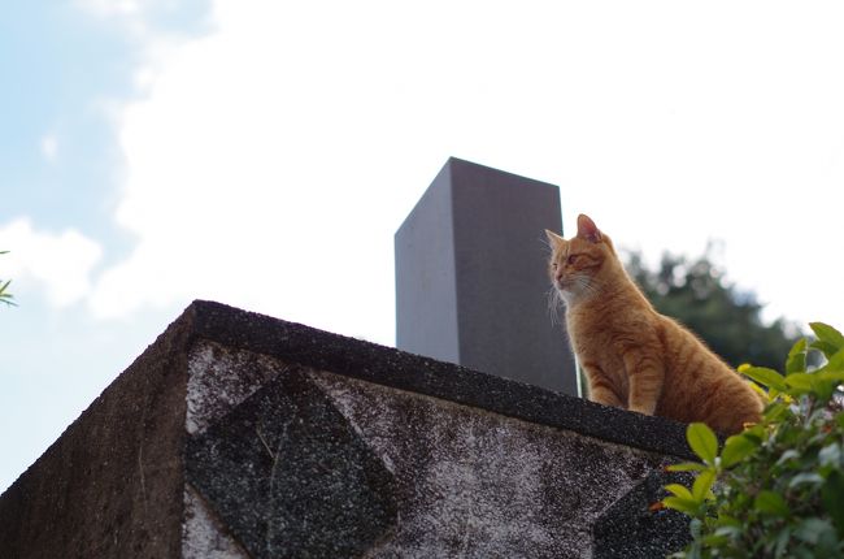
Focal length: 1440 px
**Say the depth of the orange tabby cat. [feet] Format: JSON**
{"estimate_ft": 7}

